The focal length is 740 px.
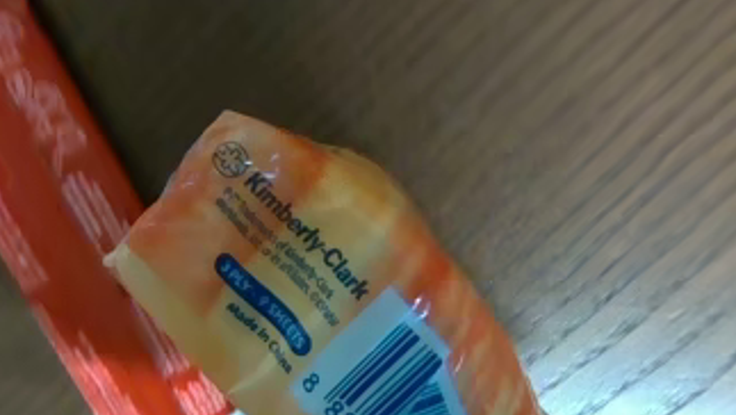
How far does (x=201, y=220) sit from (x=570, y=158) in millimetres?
89

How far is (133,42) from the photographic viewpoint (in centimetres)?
15.5

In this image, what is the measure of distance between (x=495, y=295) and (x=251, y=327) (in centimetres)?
8.0

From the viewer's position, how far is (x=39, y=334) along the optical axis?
0.525ft

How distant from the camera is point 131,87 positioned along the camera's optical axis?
156 mm

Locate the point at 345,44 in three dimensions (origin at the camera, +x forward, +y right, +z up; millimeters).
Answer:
(151, -4, 32)

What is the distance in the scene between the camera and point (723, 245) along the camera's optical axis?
0.480ft

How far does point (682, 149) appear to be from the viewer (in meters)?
0.146

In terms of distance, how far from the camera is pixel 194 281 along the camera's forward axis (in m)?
0.083

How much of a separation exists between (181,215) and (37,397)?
0.329ft

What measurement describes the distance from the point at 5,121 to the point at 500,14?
0.321 feet

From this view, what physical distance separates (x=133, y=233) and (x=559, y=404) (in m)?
0.101

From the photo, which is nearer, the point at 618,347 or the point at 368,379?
the point at 368,379

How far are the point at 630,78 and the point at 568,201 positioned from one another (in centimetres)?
2.7

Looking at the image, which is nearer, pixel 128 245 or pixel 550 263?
pixel 128 245

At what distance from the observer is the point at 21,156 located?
0.148m

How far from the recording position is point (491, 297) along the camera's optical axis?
151mm

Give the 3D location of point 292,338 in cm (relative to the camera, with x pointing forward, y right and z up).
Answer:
(8.0, -0.8, -1.4)

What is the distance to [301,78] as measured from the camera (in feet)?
0.500

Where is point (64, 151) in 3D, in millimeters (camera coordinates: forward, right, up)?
(148, -58, 11)

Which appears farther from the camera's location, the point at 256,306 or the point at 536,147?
the point at 536,147
